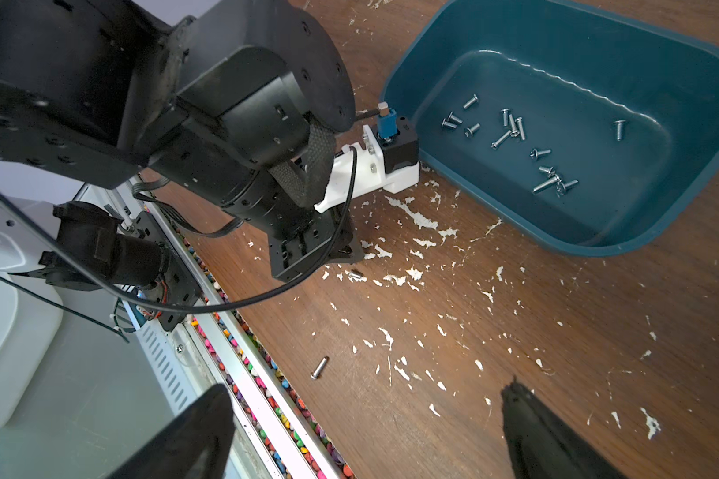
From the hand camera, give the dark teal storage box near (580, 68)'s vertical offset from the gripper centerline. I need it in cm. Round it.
Up 9 centimeters
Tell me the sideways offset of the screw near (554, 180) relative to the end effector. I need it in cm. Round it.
Right 17 centimeters
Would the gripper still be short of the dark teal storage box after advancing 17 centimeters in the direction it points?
Yes
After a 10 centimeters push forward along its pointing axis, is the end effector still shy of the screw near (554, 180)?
Yes
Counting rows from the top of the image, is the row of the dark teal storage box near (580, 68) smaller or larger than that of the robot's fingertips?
Smaller
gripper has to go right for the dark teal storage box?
Yes
